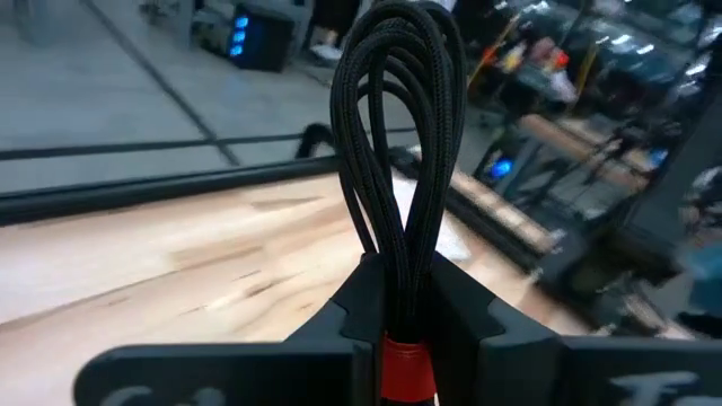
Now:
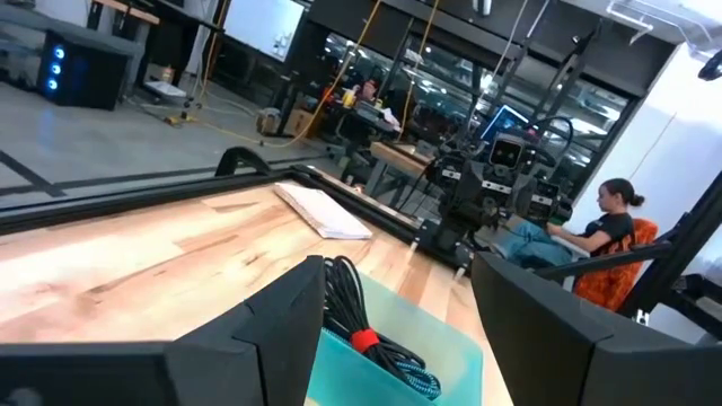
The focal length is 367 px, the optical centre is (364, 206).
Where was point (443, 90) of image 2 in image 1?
[650, 46]
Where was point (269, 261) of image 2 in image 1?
[288, 291]
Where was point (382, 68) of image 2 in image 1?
[562, 24]
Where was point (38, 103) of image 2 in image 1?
[228, 67]
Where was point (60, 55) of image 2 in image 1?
[243, 25]
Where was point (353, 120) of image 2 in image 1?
[514, 86]
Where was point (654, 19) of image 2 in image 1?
out of view
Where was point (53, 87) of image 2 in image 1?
[239, 52]
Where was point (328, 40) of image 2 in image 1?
out of view
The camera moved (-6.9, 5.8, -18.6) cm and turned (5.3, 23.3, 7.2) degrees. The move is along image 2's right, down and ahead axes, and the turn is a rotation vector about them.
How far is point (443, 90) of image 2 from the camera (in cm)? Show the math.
Match in image 1: (650, 46)
Lens distortion: small
With the camera's turn undone = (650, 46) rotated by (-5.3, -23.3, -7.2) degrees = (440, 90)
Disparity in x = 440 - 443 = -3 px, too small to triangulate
Depth by eye ≈ 449.8 cm
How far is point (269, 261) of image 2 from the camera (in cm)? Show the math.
Match in image 1: (288, 291)
Lens distortion: small
With the camera's turn undone = (288, 291) rotated by (-5.3, -23.3, -7.2) degrees = (119, 370)
Disparity in x = 119 - 269 = -150 px
Pixels from centre = 119 - 364 = -245 px
Depth = (focal length · move right - pixels from centre · move ahead) / disparity = (367 · (-6.9) - (-245) · (-18.6)) / (-150) = (-2532.3 - 4557) / (-150) = -7089.3 / (-150) = 47.3 cm
